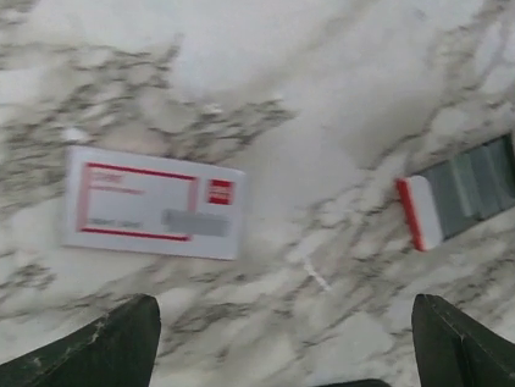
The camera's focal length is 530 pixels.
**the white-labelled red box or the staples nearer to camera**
The white-labelled red box.

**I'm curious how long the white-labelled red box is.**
7.0 centimeters.

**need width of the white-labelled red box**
3.9 centimeters.

